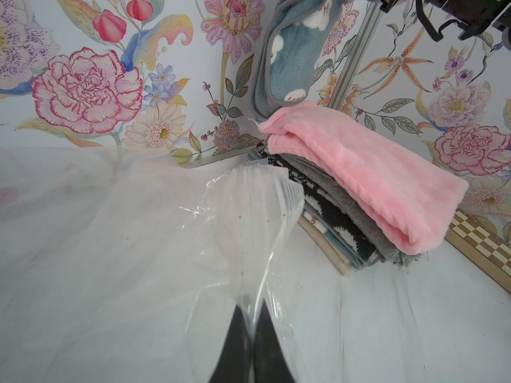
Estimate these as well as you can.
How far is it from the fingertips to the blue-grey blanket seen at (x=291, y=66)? approx. 0.386 m
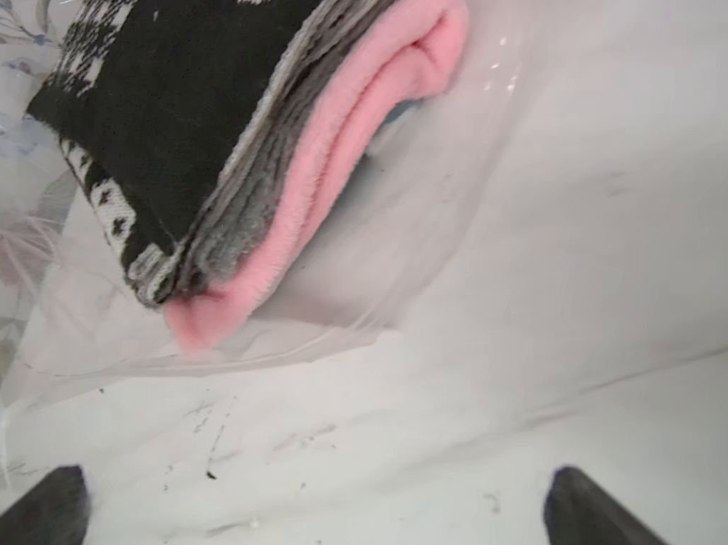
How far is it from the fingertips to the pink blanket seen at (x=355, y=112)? approx. 0.192 m
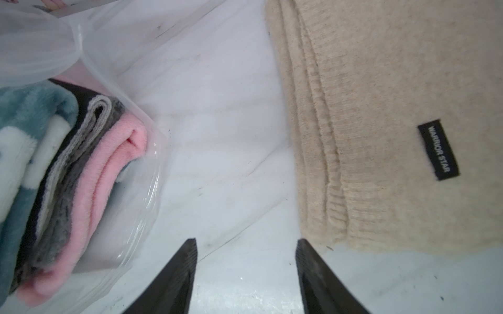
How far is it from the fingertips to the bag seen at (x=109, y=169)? approx. 0.221 m
